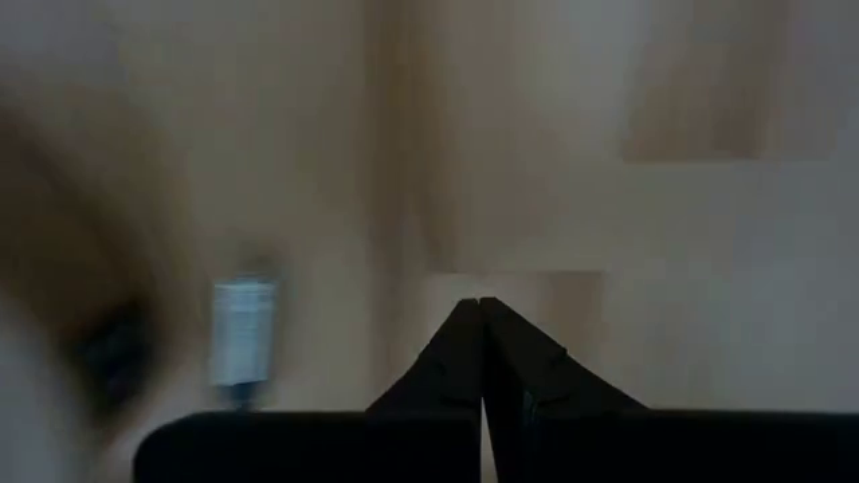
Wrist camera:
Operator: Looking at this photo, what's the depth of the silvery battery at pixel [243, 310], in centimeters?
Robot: 12.4 cm
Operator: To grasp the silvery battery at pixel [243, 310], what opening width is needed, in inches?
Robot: 0.7 in
